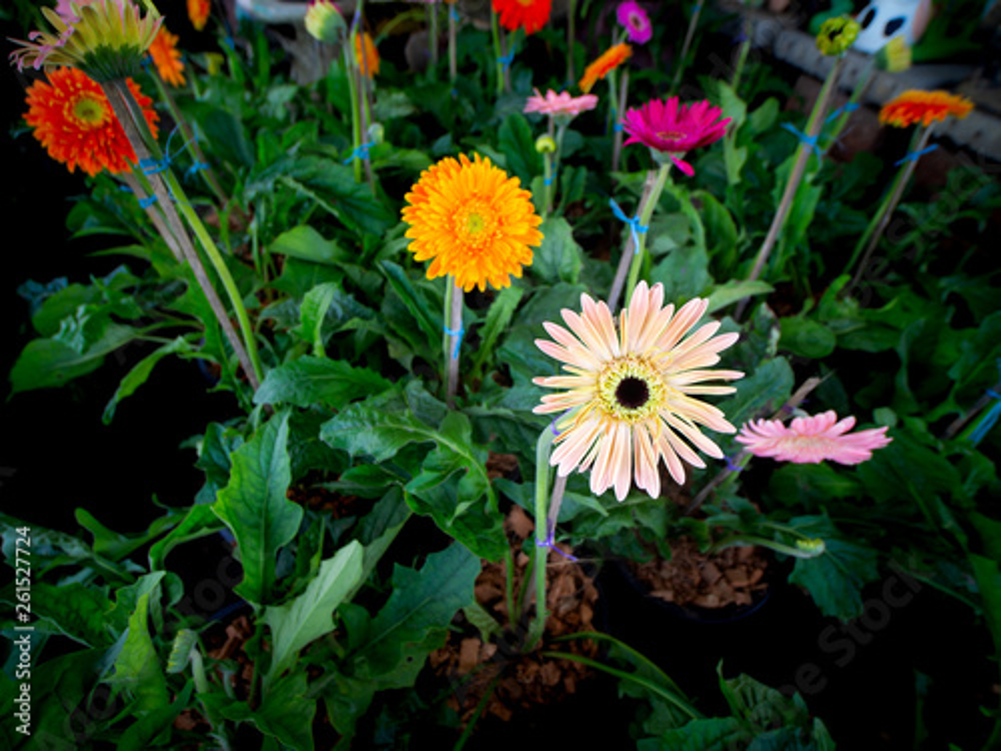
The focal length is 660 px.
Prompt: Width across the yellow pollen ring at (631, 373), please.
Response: roughly 1.3in

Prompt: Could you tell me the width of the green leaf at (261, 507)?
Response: Around 2.1in, I'd say.

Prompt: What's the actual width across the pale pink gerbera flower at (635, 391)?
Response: Approximately 3.9in.

